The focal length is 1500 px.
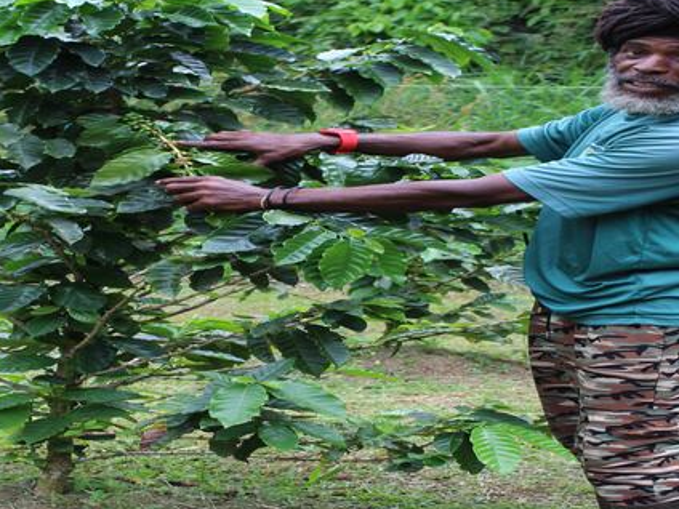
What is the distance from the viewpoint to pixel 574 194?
3273 mm

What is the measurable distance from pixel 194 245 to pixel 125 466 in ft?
3.83

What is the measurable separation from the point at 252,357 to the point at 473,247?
84cm

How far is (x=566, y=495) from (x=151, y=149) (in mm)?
2050

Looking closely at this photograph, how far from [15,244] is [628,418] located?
5.14ft

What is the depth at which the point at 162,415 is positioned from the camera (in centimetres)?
396

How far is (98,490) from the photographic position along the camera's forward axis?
446cm

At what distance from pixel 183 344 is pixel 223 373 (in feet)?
0.83

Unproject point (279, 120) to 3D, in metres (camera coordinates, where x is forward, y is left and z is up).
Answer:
(4.13, 0.17, 0.37)

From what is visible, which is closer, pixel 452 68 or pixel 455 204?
pixel 455 204

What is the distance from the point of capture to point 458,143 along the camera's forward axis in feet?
12.7

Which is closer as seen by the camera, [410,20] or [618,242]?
[618,242]

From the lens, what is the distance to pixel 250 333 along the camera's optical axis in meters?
4.03

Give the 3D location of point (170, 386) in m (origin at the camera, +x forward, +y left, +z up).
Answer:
(6.51, 0.74, -0.58)

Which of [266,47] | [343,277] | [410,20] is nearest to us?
[343,277]

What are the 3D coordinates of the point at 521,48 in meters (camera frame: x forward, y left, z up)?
(12.99, -1.55, 1.76)

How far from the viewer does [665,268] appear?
3.38 m

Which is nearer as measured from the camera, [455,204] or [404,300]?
[455,204]

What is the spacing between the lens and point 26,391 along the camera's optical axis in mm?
3960

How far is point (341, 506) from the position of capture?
462 cm

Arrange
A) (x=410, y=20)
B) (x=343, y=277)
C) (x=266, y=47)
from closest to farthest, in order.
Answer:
1. (x=343, y=277)
2. (x=266, y=47)
3. (x=410, y=20)

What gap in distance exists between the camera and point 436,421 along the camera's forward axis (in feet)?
13.5

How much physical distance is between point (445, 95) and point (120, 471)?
693 centimetres
